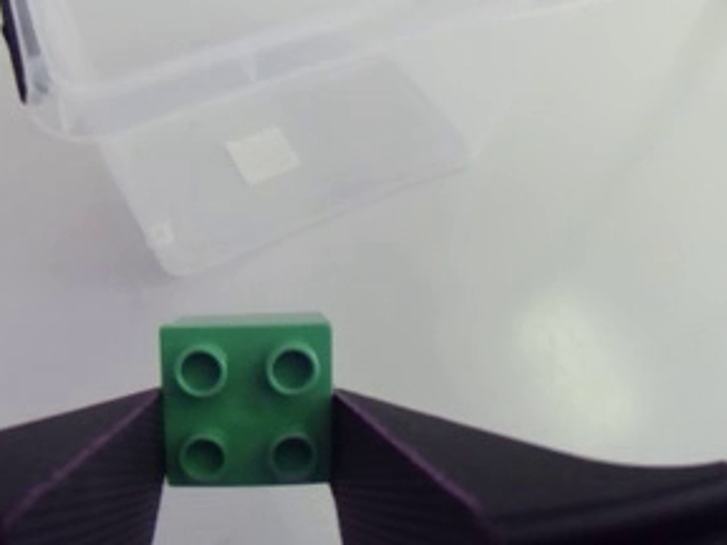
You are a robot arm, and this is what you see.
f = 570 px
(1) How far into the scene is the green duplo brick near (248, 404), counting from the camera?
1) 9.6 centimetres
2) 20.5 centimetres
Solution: 1
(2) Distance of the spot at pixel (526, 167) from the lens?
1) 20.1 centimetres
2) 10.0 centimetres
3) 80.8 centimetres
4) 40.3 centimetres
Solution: 4
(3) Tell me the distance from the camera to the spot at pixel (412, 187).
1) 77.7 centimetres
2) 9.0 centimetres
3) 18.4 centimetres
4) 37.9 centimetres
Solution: 4
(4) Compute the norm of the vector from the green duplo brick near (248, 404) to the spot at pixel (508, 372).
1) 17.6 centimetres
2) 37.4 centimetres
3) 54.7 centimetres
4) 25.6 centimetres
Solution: 4
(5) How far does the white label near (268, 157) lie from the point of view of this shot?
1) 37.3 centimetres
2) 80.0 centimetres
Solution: 1
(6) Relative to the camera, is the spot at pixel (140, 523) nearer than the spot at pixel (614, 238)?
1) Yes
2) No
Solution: 1
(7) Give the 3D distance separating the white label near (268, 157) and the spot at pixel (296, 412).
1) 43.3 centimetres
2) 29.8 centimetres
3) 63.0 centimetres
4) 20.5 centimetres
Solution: 2
